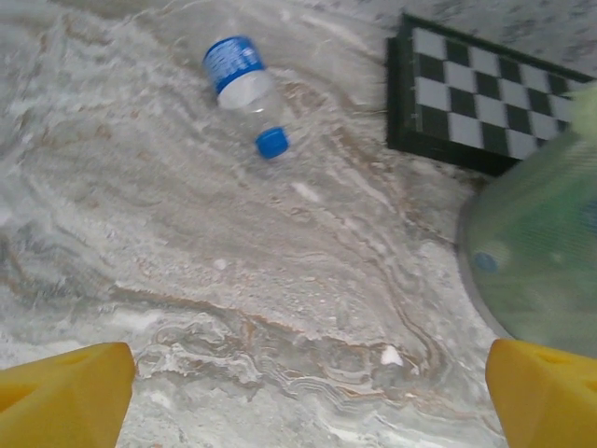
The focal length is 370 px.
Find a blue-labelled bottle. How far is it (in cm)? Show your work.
Location: (247, 93)
Edge pixels: (217, 100), (270, 74)
Apparent span = √((270 - 217)² + (100 - 74)²) = 59 px
Actual span ≈ 5.7 cm
Distance = focal length × actual span / apparent span = 370 × 5.7 / 59 = 35.7 cm
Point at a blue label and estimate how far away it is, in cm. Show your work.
Location: (233, 58)
Edge pixels: (208, 74), (254, 48)
Apparent span = √((254 - 208)² + (74 - 48)²) = 53 px
Actual span ≈ 5.1 cm
Distance = focal length × actual span / apparent span = 370 × 5.1 / 53 = 35.6 cm
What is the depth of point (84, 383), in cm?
7.5
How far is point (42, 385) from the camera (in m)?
0.069
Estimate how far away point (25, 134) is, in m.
0.321
